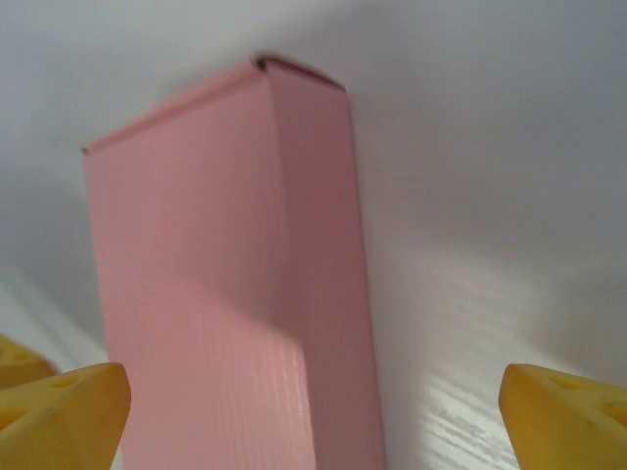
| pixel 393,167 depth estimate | 12cm |
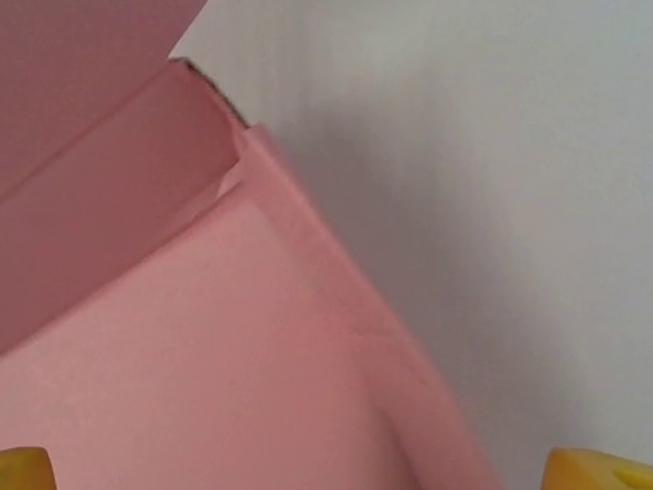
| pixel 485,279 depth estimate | 15cm |
